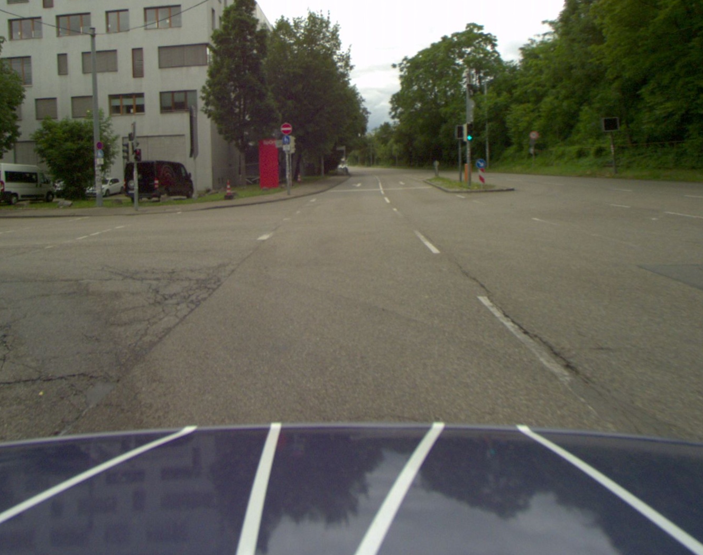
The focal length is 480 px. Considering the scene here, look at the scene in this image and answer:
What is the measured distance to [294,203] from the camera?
21.2 meters

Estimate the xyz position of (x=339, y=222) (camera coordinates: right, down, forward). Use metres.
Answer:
(-0.43, -1.59, 13.86)

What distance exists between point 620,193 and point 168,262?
17.4 metres

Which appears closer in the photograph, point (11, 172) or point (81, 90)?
point (11, 172)

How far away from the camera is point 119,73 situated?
121 ft

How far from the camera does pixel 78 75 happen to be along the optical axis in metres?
37.1

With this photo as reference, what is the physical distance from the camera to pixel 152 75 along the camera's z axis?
3713 centimetres

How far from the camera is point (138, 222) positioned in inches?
672

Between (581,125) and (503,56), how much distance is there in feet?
85.4

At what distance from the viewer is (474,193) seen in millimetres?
22043

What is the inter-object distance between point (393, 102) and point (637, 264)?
72.3m

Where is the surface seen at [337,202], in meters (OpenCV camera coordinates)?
(-0.73, -3.24, 20.71)

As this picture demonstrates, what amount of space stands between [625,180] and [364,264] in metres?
22.9

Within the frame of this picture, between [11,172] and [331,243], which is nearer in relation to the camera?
[331,243]

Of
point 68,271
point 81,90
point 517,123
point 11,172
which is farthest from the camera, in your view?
point 517,123

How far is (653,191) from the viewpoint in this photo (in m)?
19.7

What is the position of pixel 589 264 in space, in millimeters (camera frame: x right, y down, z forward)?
(3341, -263, 7673)

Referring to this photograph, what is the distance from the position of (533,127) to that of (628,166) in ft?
51.8

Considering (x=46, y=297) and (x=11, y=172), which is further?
(x=11, y=172)

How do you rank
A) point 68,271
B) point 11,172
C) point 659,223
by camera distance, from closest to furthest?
point 68,271 < point 659,223 < point 11,172

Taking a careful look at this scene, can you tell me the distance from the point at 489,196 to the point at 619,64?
12124mm

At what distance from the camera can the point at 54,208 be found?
22.8 metres

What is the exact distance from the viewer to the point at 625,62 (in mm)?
23364
